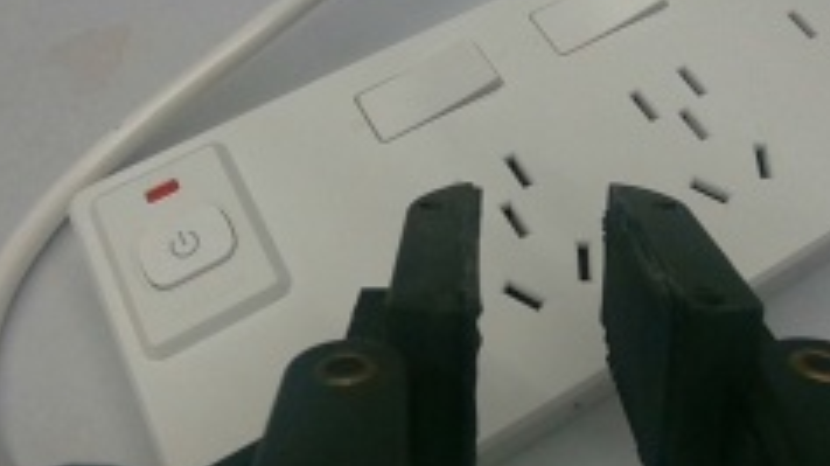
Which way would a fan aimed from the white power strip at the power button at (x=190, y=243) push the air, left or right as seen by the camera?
left
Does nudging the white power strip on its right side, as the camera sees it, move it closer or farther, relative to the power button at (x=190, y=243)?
closer
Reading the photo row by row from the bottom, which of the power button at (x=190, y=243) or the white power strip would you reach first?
the power button
